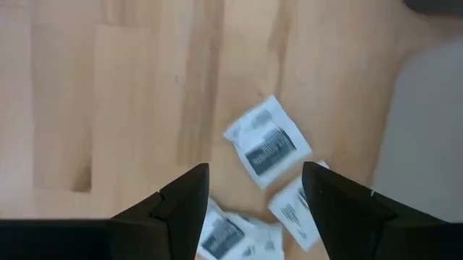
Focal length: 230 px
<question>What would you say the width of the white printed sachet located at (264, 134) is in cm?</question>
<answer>4.8 cm</answer>
